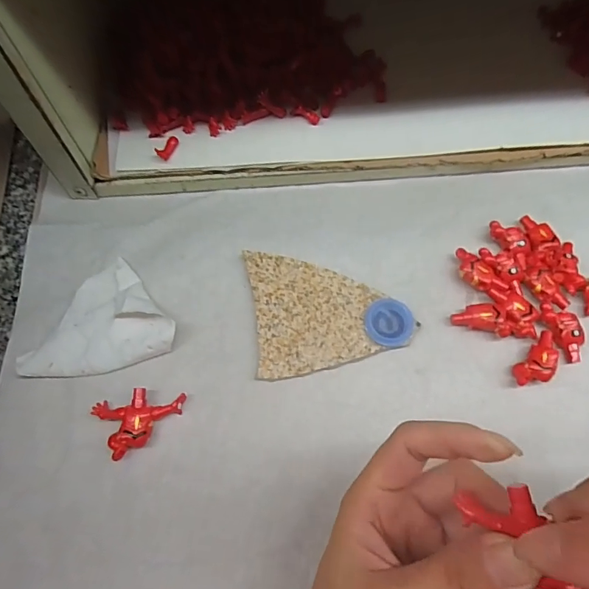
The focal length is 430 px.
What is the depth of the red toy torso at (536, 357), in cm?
25.7
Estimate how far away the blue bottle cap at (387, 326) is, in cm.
26.7
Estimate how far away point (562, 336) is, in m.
0.260
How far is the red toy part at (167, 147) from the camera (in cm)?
30.1
